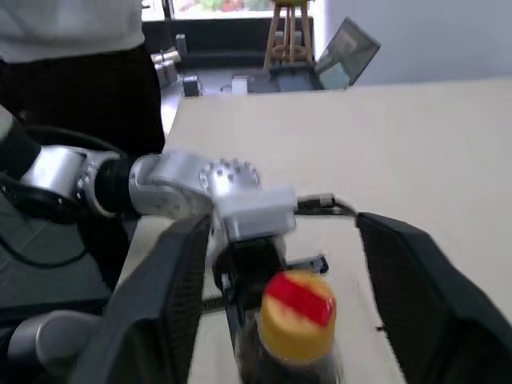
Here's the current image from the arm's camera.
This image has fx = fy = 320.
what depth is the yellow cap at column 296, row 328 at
About 11.5 cm
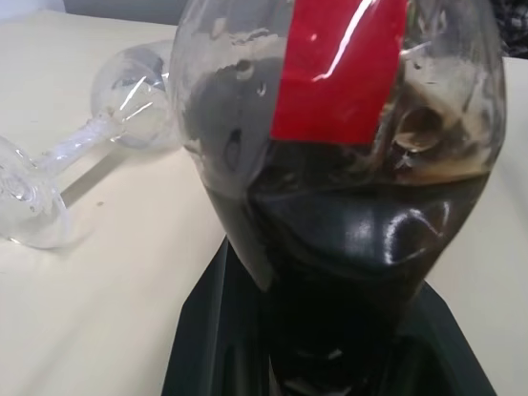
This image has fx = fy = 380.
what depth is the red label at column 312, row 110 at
About 6.2 cm
